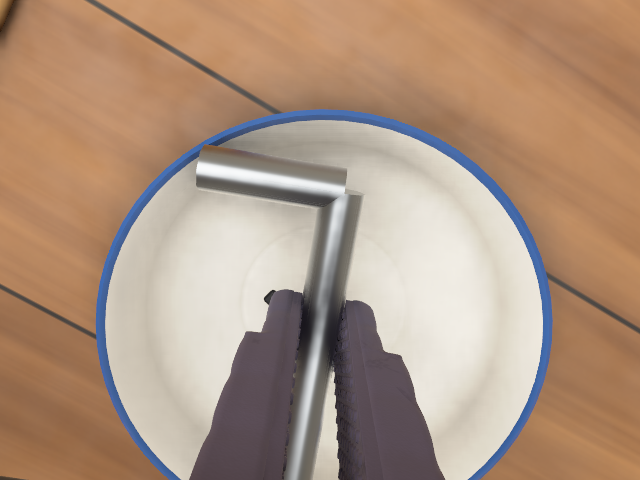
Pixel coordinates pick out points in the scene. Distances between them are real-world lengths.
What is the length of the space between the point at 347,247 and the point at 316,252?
1.1 cm

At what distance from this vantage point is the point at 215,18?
0.23m

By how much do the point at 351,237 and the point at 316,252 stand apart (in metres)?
0.01

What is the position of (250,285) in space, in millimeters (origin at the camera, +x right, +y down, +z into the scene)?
(-33, 21, 251)

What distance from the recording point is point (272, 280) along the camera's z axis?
0.25 meters

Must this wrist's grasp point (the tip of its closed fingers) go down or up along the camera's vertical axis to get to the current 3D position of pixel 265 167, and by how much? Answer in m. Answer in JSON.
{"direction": "up", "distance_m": 0.057}

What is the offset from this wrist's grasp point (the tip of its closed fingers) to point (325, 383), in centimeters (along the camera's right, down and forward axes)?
(0.3, 2.0, -0.8)

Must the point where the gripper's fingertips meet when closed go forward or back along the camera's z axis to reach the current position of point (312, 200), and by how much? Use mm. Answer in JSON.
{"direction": "back", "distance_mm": 24}

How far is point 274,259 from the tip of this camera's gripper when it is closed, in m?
0.05

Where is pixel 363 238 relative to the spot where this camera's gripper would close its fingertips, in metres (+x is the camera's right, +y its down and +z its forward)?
(0.021, -0.033, 0.040)

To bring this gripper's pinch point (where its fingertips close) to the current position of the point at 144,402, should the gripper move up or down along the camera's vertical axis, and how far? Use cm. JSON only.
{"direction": "down", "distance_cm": 3.7}

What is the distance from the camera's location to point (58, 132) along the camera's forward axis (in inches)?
9.56

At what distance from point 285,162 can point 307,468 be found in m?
0.12

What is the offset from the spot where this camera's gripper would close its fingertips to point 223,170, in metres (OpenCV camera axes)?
(-0.032, -0.056, -0.027)

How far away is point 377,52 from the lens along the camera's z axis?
0.768ft

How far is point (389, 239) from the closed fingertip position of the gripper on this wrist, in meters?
0.06

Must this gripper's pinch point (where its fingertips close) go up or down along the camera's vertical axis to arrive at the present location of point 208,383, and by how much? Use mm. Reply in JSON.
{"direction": "down", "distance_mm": 35}

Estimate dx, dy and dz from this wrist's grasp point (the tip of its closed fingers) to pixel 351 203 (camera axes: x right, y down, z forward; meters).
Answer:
(0.011, -0.045, -0.024)

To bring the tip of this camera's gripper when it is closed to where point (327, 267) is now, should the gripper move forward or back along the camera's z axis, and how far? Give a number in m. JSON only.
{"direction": "back", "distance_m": 0.020}

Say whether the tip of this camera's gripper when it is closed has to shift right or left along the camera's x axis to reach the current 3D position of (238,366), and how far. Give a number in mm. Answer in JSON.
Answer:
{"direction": "left", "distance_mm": 20}
